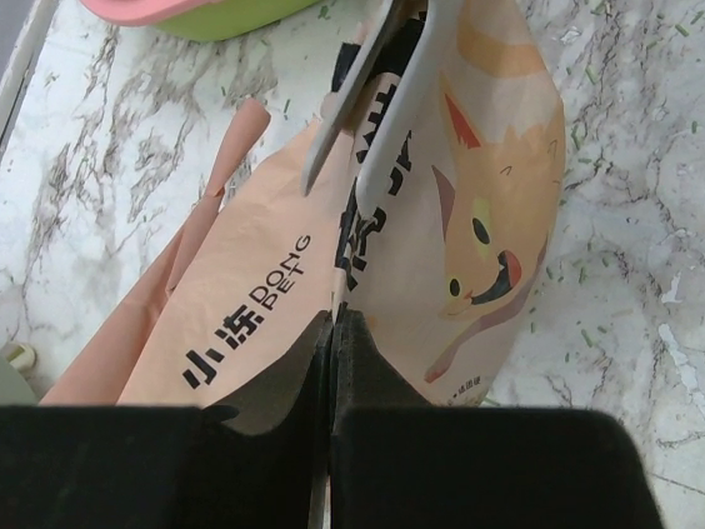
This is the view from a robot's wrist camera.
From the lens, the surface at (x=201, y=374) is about 158 millimeters away.
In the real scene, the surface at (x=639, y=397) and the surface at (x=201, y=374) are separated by 228 millimeters, point to point.
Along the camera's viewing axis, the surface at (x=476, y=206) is 186 millimeters out.
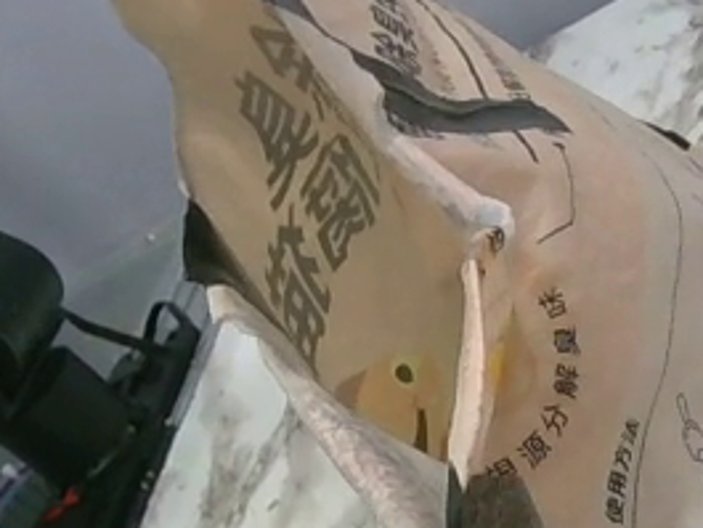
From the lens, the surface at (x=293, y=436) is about 513 millimeters away.
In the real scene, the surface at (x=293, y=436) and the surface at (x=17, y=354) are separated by 146 millimeters, point to point.
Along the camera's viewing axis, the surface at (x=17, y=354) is 547 millimeters out.
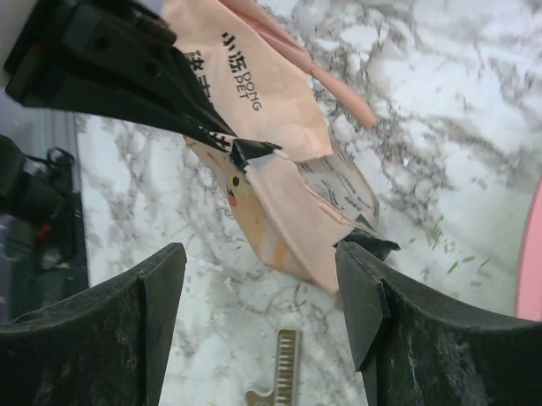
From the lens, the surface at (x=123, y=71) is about 186 millimeters away.
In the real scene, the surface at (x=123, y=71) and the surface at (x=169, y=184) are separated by 284 millimeters, point to point.
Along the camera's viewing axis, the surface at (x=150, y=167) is 489 millimeters out.
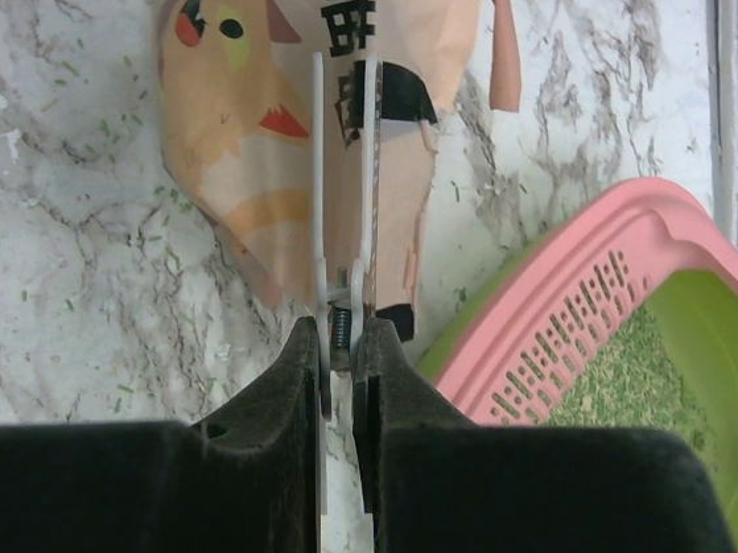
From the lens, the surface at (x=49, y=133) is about 274 millimeters away.
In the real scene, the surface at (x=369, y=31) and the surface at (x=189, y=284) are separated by 190 millimeters, point to point.
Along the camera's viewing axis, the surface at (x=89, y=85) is 279 millimeters out.
